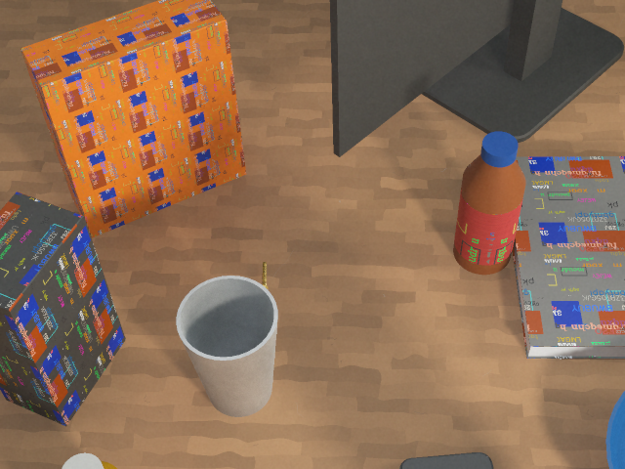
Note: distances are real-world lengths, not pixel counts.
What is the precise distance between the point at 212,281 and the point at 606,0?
2.175ft

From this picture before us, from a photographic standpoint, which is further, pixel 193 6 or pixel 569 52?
pixel 569 52

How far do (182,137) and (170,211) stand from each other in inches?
3.58

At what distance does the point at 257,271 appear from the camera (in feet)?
3.027

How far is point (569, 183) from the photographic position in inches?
37.45

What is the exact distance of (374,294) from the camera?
901 mm

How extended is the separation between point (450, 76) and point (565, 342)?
363mm

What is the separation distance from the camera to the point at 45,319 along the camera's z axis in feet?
2.417

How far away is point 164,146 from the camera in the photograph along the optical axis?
0.915 m

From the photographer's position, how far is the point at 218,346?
2.727 ft

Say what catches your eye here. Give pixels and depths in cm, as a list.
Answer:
- cup (230,331): 82.5 cm
- box (52,310): 74.2 cm

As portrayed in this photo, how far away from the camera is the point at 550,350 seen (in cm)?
84.4

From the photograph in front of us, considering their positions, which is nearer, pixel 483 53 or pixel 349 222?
pixel 349 222

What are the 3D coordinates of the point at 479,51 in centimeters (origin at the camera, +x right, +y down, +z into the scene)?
(19.0, -20.8, 109.5)

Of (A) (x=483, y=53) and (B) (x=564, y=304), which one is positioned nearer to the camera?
(B) (x=564, y=304)

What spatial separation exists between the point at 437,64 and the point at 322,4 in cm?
27.1

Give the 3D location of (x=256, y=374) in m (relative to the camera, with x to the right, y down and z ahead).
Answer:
(-0.045, 0.112, 0.768)

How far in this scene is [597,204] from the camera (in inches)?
36.73
